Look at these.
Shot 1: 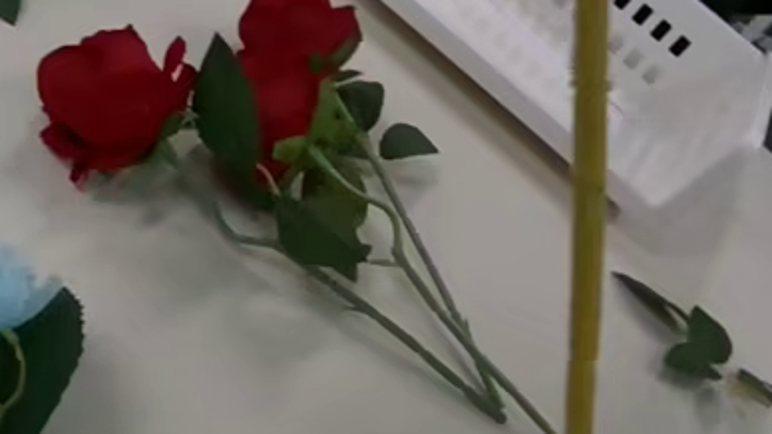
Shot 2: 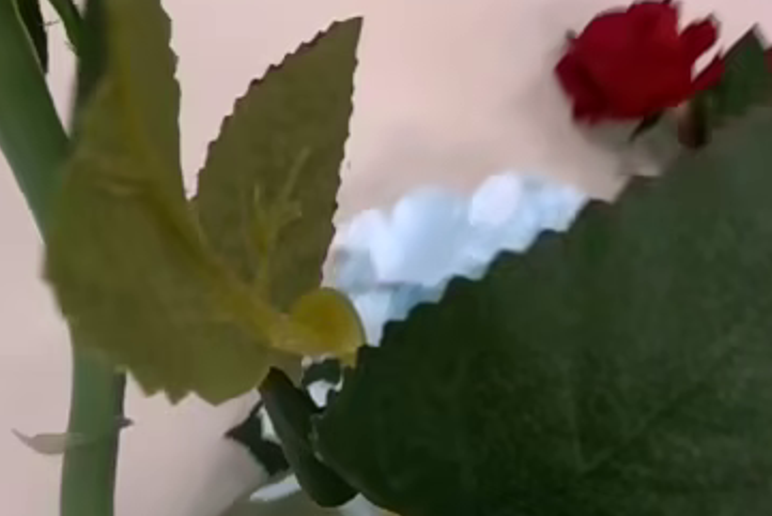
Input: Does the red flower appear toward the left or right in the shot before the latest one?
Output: left
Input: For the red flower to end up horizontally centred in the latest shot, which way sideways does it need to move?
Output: left
